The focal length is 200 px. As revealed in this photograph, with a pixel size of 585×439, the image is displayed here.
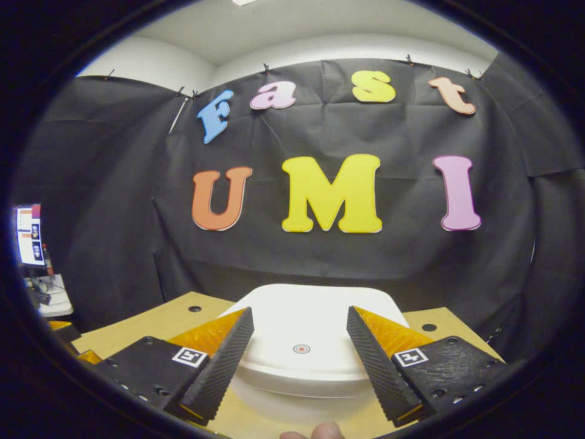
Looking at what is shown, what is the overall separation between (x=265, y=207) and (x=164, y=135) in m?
0.909

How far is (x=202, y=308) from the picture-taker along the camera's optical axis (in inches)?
25.21

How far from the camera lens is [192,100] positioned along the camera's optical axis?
95.9 centimetres

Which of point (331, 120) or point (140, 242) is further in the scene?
point (140, 242)

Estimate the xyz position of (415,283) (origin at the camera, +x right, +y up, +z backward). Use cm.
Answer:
(43.3, -25.4, -54.7)

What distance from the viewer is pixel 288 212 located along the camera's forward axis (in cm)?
71.1

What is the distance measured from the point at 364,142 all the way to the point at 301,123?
10.61 inches

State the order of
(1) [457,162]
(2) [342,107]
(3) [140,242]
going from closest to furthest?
(1) [457,162]
(2) [342,107]
(3) [140,242]

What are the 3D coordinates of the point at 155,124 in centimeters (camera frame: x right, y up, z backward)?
(-85.2, 67.1, -83.1)

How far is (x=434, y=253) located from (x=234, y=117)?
3.611ft

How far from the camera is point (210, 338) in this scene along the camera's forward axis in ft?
0.290

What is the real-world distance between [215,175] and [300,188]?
422 millimetres

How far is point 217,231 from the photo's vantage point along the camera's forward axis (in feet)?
2.597

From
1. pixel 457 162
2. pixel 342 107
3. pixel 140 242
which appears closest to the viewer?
pixel 457 162

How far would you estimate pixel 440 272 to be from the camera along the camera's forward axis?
1.678 ft

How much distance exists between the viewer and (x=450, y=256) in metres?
0.497

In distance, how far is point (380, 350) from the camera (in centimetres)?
7.1

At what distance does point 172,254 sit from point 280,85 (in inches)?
45.09

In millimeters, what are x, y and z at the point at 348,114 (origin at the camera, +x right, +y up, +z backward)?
(217, 484, -652)

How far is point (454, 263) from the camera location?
1.603 ft

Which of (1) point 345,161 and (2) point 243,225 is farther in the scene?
(2) point 243,225

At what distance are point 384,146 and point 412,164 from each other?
0.421ft

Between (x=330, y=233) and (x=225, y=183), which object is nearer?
(x=330, y=233)
